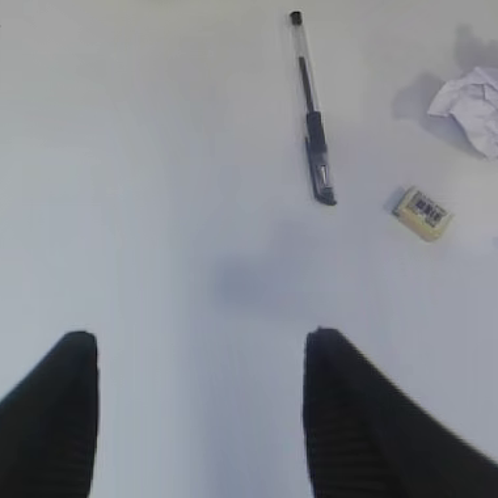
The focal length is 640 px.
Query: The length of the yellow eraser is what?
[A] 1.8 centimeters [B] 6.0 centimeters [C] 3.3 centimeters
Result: [C]
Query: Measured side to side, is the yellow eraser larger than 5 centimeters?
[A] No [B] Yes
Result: [A]
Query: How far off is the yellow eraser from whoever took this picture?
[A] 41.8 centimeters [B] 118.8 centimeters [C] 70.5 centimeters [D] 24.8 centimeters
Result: [A]
